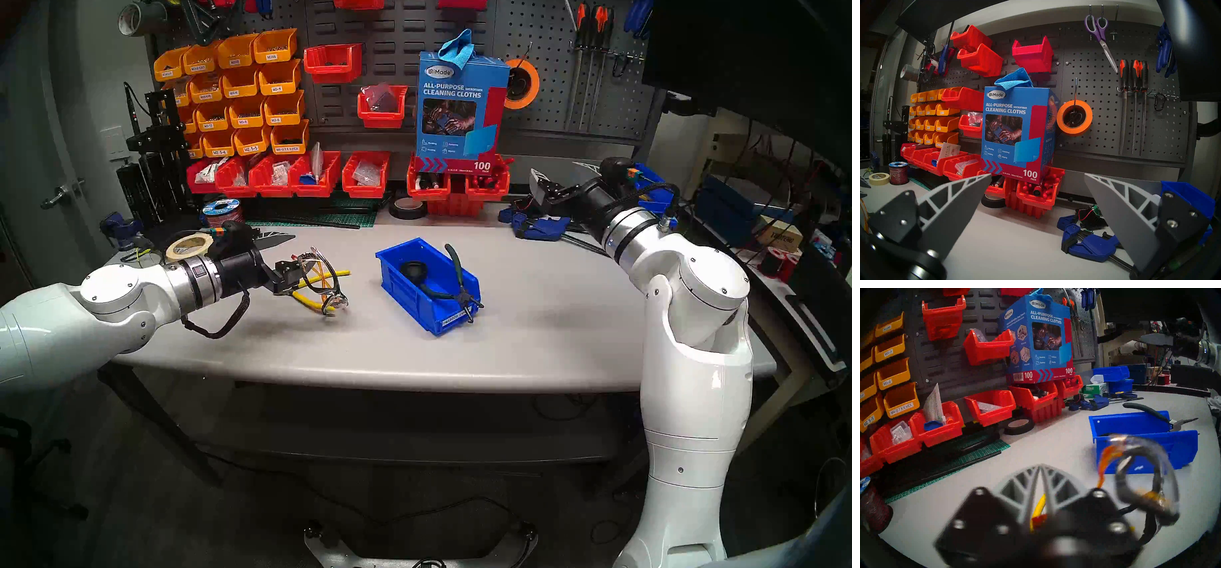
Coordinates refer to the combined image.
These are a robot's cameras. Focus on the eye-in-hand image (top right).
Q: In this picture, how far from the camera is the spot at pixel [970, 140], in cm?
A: 63.8
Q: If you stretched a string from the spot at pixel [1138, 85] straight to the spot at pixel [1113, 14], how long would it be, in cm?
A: 42.2
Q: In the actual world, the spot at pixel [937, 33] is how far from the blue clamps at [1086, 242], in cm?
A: 151.4
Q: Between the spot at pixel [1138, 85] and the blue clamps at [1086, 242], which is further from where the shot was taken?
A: spot at pixel [1138, 85]
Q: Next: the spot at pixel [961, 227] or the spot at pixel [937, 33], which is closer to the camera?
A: spot at pixel [961, 227]
